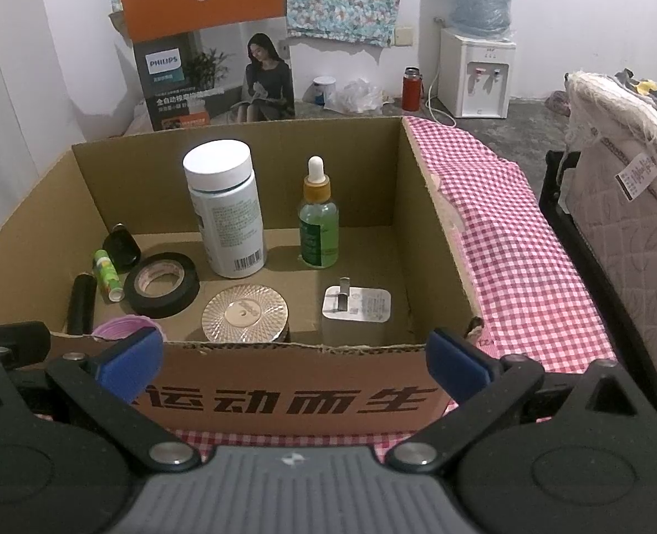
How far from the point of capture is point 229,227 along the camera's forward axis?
317 mm

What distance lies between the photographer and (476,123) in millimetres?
1650

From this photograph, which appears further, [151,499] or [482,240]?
[482,240]

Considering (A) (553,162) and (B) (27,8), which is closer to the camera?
(A) (553,162)

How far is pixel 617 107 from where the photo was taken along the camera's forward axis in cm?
48.9

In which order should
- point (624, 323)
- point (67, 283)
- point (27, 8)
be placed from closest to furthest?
point (67, 283) < point (624, 323) < point (27, 8)

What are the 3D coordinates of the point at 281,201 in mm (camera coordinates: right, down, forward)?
(-43, -61, 383)

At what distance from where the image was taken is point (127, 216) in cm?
39.0

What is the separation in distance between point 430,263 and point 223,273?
183 mm

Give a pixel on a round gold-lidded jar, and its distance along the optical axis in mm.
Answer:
(244, 313), 274 mm

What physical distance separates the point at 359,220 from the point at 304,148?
0.299 ft

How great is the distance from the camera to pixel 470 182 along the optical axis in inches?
17.04

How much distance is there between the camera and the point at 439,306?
0.757 ft

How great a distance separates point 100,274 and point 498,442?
0.38 metres

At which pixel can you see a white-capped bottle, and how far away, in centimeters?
(227, 207), 30.4 centimeters

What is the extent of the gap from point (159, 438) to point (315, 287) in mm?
288

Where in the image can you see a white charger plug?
(355, 312)

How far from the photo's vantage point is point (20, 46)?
98.5 cm

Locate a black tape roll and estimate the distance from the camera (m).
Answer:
(161, 284), 0.346 m

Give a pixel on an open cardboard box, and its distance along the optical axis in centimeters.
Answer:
(293,401), 21.0 centimeters

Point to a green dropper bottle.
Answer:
(318,223)

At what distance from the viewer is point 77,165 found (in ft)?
1.12

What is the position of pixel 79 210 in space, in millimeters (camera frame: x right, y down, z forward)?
(-242, -52, 348)
